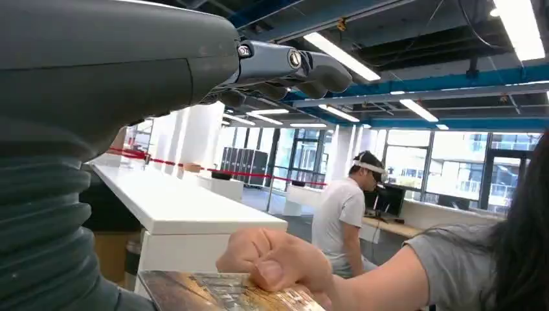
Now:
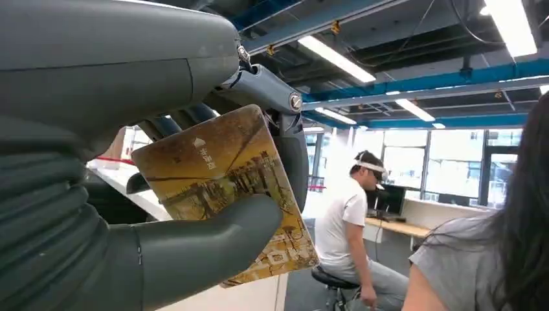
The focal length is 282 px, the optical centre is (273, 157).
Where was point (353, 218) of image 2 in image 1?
[350, 218]
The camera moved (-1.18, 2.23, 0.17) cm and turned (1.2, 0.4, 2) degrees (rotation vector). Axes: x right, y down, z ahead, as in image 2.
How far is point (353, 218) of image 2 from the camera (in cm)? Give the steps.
In image 1: (350, 218)
Lens distortion: small
Without the rotation = (350, 218) rotated by (-1.2, -0.4, -2) degrees = (350, 221)
Disparity in x = 350 - 353 = -3 px, too small to triangulate
Depth ≈ 160.0 cm
